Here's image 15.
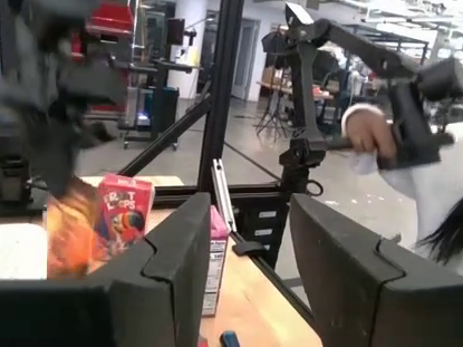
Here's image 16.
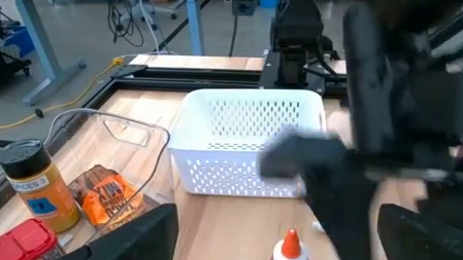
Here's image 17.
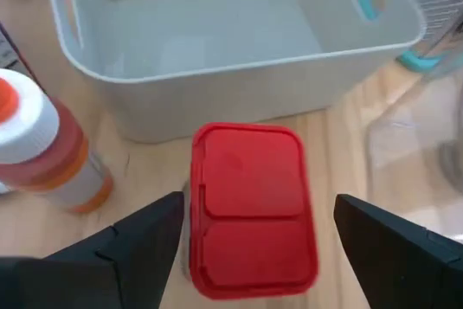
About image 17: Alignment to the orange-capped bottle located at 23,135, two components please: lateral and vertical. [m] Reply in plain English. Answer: Needs 0.075 m to the left and 0.032 m up to point at the orange-capped bottle located at 23,135.
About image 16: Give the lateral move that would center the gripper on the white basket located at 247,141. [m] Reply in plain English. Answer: 0.015 m to the left to line up with the white basket located at 247,141.
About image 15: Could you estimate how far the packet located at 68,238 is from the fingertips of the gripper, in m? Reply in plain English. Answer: About 0.328 m.
